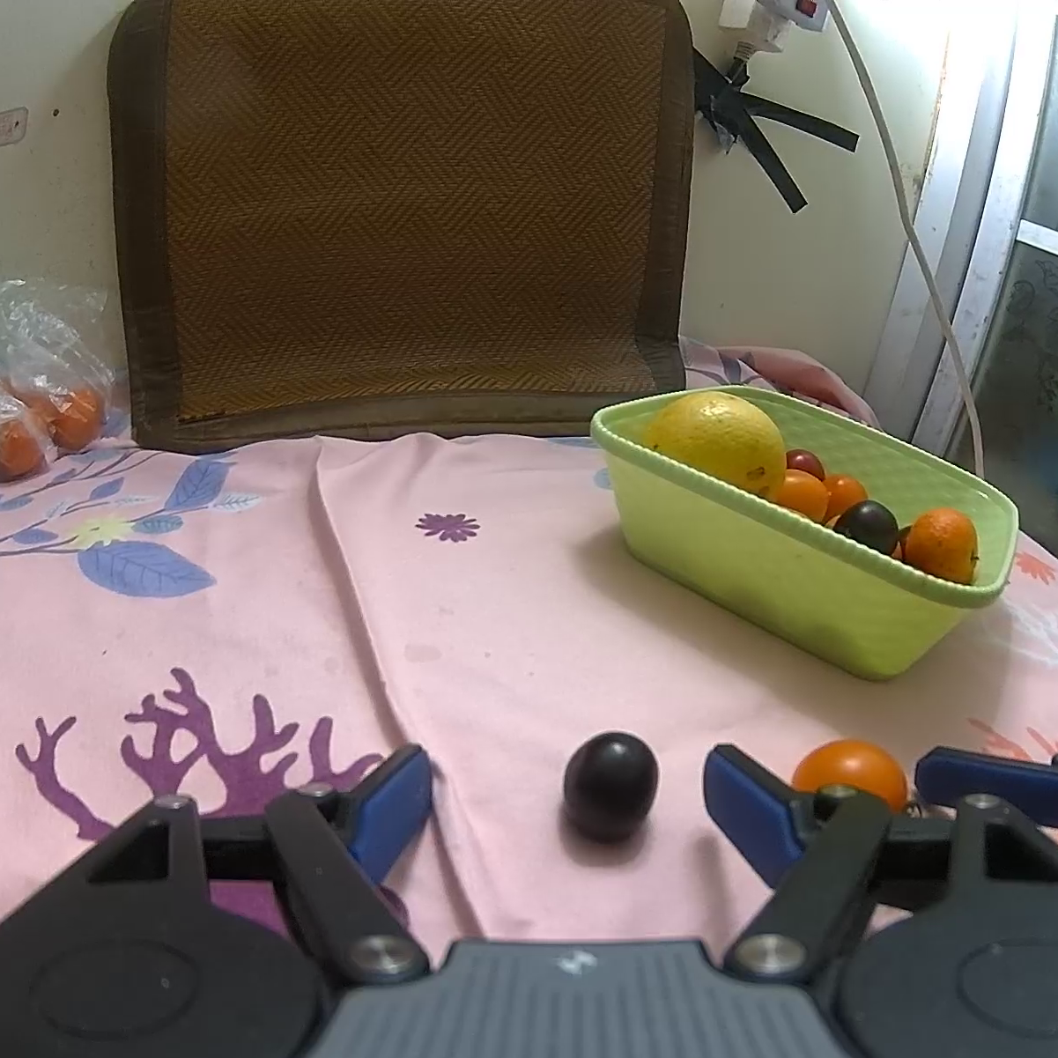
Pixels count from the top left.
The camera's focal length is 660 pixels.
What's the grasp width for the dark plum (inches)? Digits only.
0.9
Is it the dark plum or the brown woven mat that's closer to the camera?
dark plum
